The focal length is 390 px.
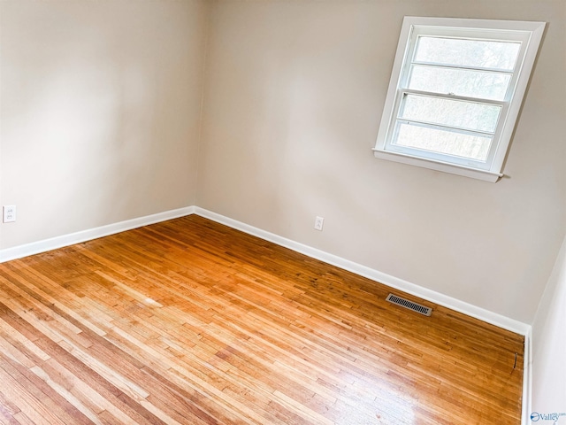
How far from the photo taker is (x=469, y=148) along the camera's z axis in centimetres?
279

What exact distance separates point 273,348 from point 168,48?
2.63 m

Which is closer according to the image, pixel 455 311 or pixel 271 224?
pixel 455 311

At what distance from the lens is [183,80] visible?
3.60 metres

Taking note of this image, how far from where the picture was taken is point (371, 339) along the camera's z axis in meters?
2.42

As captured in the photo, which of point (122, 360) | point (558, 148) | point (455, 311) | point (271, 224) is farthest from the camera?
point (271, 224)

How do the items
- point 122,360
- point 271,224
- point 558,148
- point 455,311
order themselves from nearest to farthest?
point 122,360 → point 558,148 → point 455,311 → point 271,224

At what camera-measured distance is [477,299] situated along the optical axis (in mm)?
2877

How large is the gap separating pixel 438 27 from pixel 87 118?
260cm

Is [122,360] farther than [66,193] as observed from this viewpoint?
No

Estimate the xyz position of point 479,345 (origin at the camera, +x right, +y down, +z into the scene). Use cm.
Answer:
(126, 86, 252)

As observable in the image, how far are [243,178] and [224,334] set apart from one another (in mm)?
1855

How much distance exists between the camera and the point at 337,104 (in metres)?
3.16

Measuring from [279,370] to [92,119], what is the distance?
2289 millimetres

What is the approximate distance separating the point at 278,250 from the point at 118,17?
2234 millimetres

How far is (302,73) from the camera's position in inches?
129

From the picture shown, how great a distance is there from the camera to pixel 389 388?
2.02 m

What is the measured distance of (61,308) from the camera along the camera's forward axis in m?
2.25

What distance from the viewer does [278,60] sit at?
3.38 metres

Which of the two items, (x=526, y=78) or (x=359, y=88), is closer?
(x=526, y=78)

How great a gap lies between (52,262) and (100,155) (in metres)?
0.90

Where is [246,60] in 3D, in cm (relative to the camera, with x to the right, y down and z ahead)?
(-33, -137, 354)

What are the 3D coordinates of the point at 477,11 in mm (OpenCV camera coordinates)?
(1265, -1305, 2559)
